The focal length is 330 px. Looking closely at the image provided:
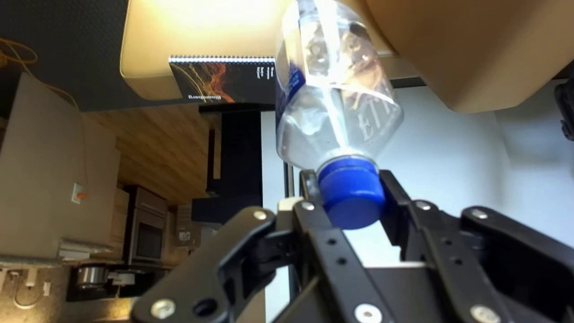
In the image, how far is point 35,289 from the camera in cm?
292.5

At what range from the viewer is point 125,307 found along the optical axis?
4.19 m

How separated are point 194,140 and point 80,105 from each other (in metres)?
0.84

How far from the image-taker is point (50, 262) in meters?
1.84

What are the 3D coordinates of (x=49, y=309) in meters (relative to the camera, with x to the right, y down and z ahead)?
(-2.225, 1.361, 3.051)

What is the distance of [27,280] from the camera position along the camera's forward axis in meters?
2.85

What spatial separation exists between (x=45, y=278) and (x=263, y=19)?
3.48 metres

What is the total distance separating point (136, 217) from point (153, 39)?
3284mm

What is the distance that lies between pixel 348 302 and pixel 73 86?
225.4 cm

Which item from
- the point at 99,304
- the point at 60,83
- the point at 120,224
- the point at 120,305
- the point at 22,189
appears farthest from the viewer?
the point at 120,305

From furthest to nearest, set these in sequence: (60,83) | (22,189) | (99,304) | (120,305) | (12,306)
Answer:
(120,305)
(99,304)
(12,306)
(60,83)
(22,189)

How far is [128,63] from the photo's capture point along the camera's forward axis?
70.7 centimetres

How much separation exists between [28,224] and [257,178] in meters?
1.20

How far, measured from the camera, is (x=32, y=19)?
55.75 inches

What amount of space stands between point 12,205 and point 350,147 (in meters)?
2.02

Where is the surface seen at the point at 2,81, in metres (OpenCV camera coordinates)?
(-1.532, -0.430, 1.759)

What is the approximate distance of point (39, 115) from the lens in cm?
181.9

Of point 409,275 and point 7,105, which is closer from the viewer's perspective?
point 409,275

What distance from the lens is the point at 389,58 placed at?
0.68 meters

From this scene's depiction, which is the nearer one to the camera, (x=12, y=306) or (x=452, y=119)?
(x=452, y=119)

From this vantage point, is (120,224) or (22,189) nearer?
(22,189)

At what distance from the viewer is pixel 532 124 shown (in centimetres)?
175.8

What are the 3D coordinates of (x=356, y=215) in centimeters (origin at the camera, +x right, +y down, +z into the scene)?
(3.1, 2.4, 15.1)
